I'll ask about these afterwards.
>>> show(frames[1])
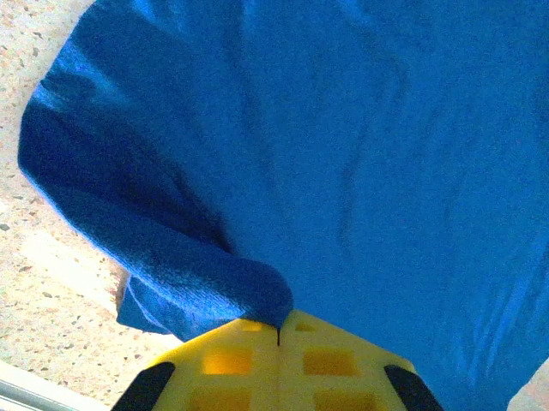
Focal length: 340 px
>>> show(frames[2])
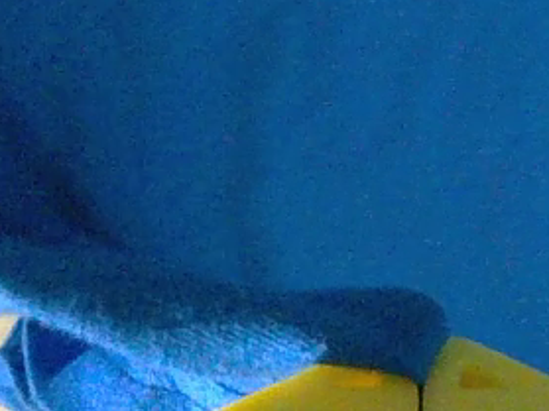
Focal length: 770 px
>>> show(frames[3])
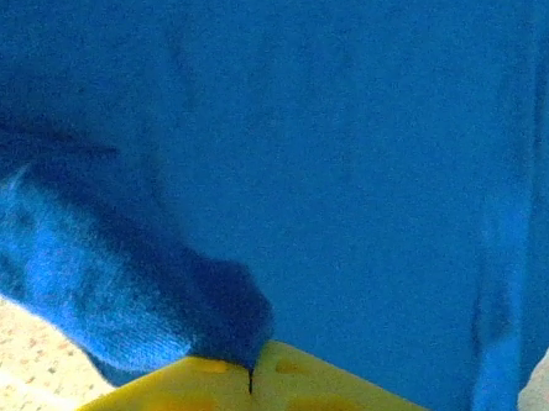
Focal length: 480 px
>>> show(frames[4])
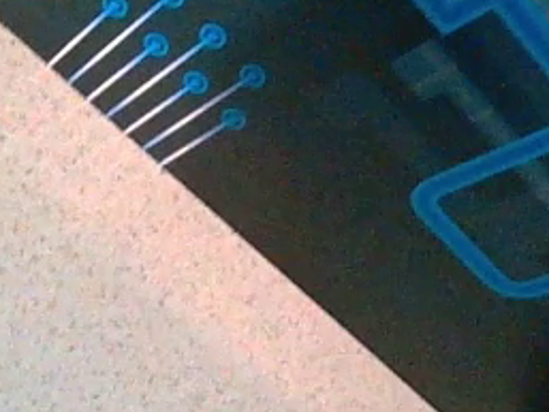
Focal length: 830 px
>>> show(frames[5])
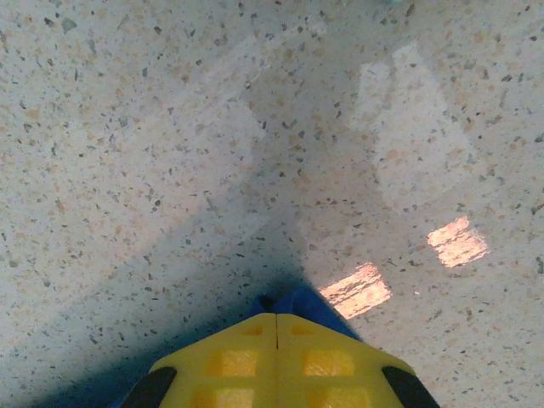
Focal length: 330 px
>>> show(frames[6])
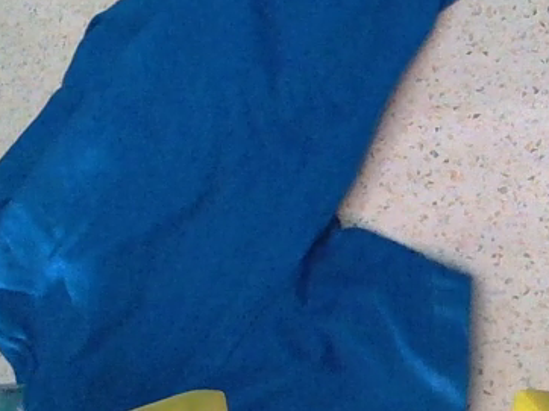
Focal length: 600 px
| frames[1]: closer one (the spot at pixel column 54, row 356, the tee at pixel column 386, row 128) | The spot at pixel column 54, row 356 |
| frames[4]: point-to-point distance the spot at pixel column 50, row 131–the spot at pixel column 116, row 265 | 10.4 centimeters |
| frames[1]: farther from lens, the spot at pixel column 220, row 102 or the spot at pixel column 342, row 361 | The spot at pixel column 220, row 102 |
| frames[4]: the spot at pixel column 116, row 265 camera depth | 57.3 centimeters |
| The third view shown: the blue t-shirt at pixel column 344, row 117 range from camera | 26.6 centimeters |
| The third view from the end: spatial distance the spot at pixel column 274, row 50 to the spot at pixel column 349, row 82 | 5.0 centimeters |
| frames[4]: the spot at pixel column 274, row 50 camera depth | 52.2 centimeters |
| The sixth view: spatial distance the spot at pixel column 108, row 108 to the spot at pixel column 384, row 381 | 25.7 centimeters |
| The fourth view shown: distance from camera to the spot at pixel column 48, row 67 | 58.7 centimeters |
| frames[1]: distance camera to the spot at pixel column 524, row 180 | 32.1 centimeters |
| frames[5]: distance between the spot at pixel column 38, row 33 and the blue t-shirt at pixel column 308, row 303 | 14.1 centimeters |
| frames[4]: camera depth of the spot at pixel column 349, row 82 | 52.3 centimeters |
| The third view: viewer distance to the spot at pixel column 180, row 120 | 21.6 centimeters |
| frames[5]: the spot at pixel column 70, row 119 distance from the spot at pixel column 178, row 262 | 7.0 centimeters |
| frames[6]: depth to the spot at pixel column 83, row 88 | 44.1 centimeters |
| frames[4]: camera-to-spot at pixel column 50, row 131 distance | 57.0 centimeters |
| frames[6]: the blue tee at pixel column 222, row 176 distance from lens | 37.3 centimeters |
